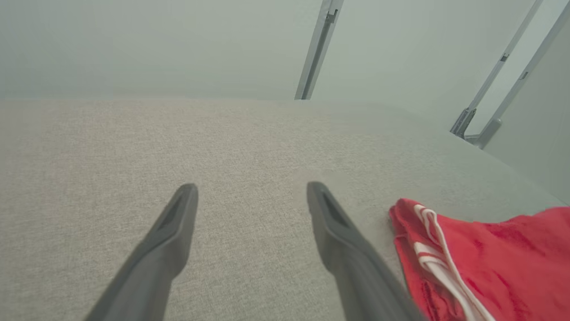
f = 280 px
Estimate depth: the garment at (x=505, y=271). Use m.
0.217 m
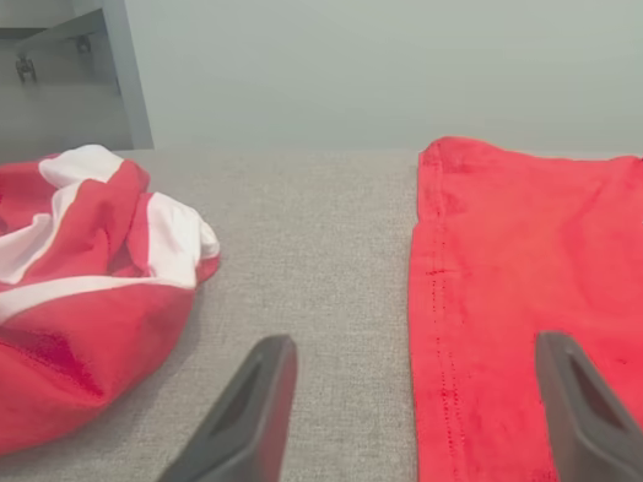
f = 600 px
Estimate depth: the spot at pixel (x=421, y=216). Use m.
0.367 m
